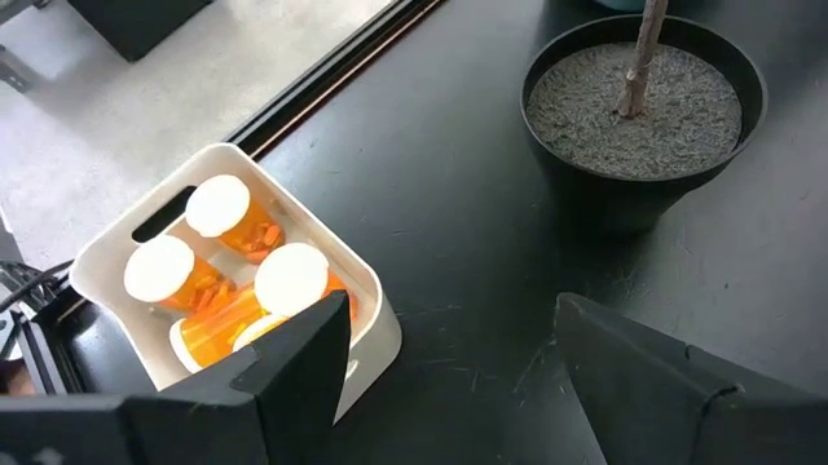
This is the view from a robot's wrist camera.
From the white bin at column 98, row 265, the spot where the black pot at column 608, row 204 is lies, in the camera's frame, 0.34m right, 0.04m up and 0.06m back.
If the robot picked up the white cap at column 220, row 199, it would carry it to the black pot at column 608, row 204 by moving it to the right in the frame.
